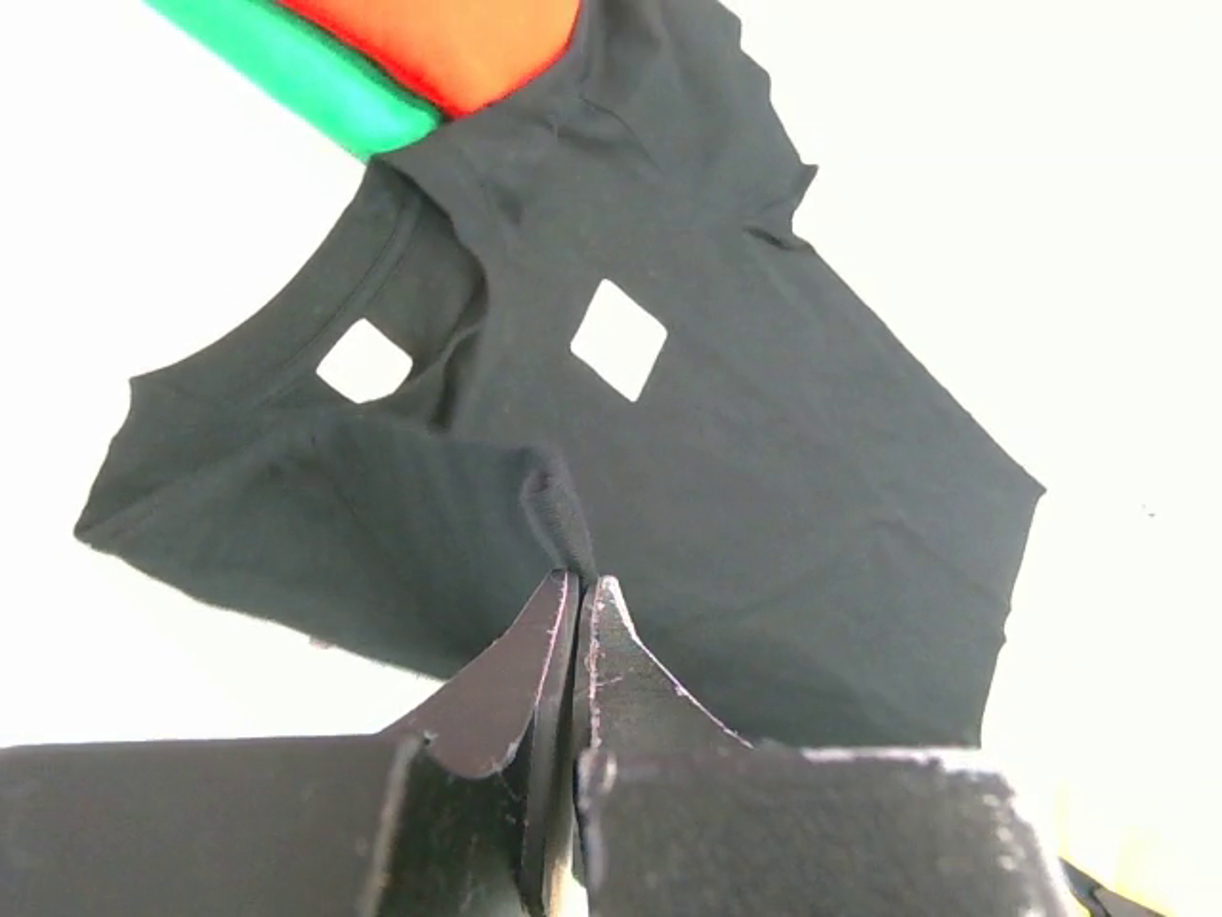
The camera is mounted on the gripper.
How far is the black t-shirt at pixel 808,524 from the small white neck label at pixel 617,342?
7.4in

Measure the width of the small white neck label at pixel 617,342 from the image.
2.0in

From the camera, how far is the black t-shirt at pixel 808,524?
19.6in

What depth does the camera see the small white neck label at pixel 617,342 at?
16.3in

